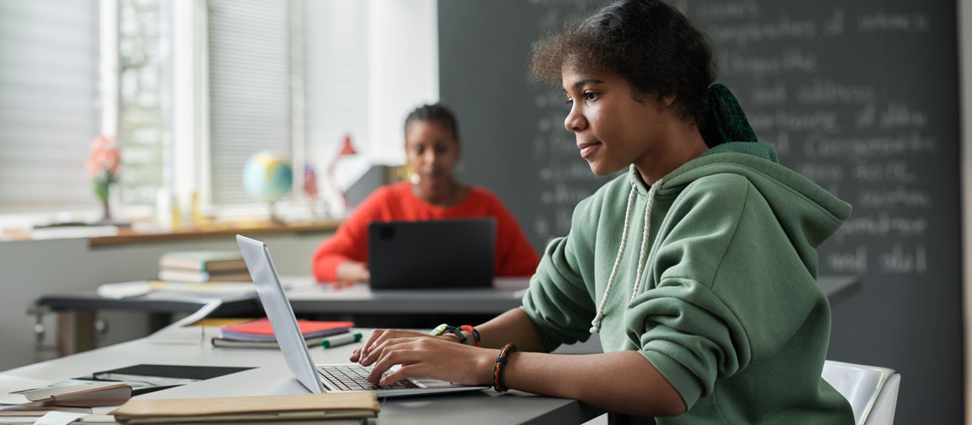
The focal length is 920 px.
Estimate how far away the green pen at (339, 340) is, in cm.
168.4
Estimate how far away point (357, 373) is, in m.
1.186
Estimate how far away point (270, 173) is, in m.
4.273
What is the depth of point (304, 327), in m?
1.713
